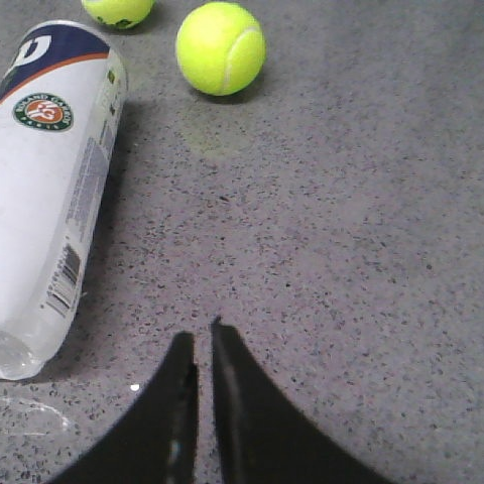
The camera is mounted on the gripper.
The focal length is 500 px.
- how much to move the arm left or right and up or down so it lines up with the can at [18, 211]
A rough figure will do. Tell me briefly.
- Roughly 8 cm left and 0 cm up.
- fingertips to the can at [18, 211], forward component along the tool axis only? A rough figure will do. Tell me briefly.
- Around 11 cm forward.
